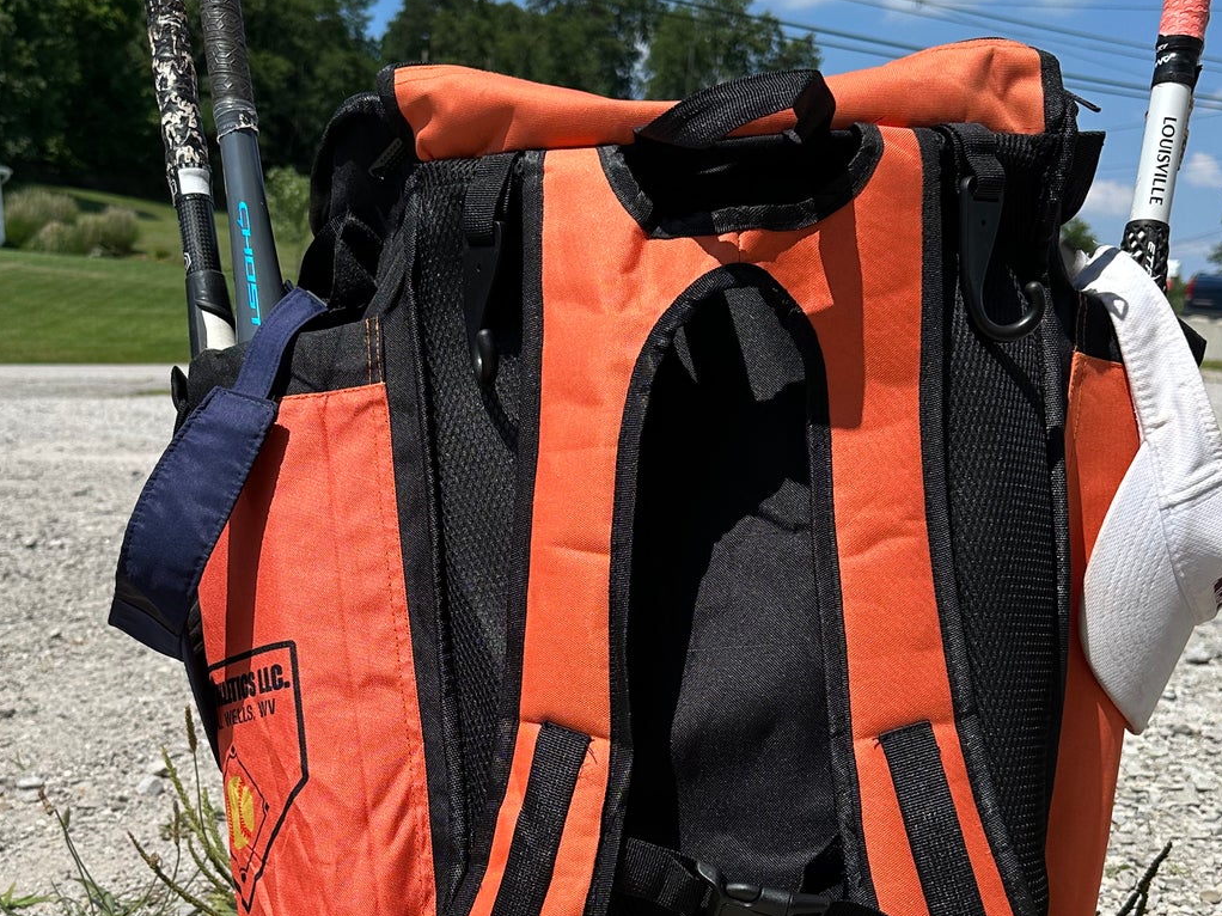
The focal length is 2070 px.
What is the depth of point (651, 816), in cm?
89.6
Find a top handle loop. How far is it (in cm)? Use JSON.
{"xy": [747, 108], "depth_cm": 84.5}
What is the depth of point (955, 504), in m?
0.887
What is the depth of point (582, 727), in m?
0.880
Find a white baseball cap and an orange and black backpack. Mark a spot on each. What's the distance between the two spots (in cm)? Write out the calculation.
White baseball cap: pixel (1165, 508), depth ≈ 90.3 cm
Orange and black backpack: pixel (673, 670), depth ≈ 89.7 cm
Gap across the image ≈ 22.5 cm
Depth gap = 90.3 - 89.7 = 0.6 cm
Total distance = sqrt(gap across the image^2 + depth gap^2) = sqrt(22.5^2 + 0.6^2) = 22.5 cm
